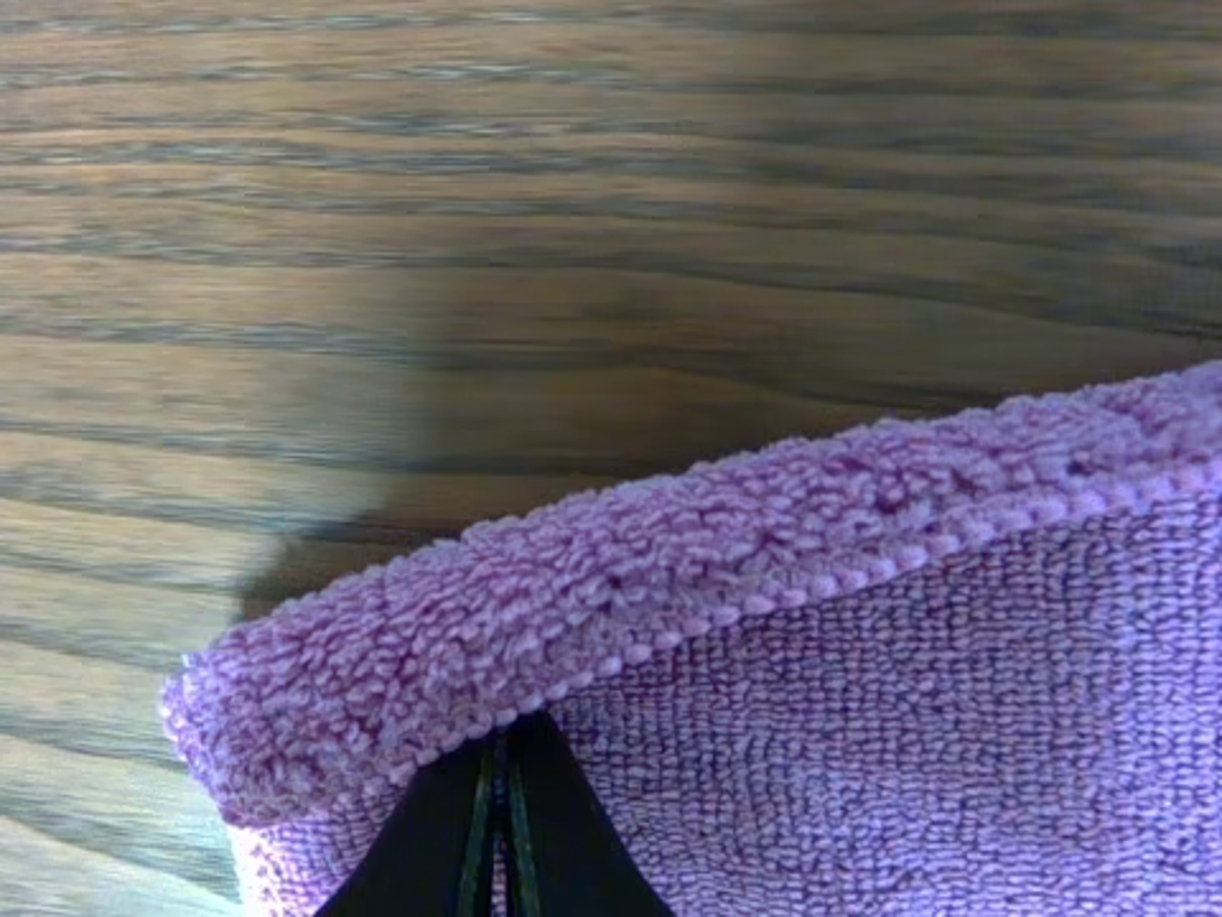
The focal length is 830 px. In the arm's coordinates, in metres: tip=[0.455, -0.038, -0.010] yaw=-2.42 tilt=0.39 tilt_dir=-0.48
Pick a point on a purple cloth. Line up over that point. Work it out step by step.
Purple cloth: pixel (905, 648)
Where the gripper would land: (491, 740)
Offset right in the image ≈ 0.044 m
Offset up in the image ≈ 0.016 m
Image right, in the arm's axes = (cos(yaw), sin(yaw)) = (cos(-2.42), sin(-2.42)) = (-0.751, -0.661)
Image up, in the arm's axes = (-sin(yaw), cos(yaw)) = (0.661, -0.751)
Move = offset right * image right + offset up * image up = 0.044 * (-0.751, -0.661) + 0.016 * (0.661, -0.751) = (-0.022, -0.041) m
Goal = tip + move = (0.455, -0.038) + (-0.022, -0.041) = (0.433, -0.079) m
Distance to move = sqrt((-0.022)^2 + (-0.041)^2) = 0.047 m
Lined up before the move (within 0.02 m)? 0.047 >= 0.02, so no
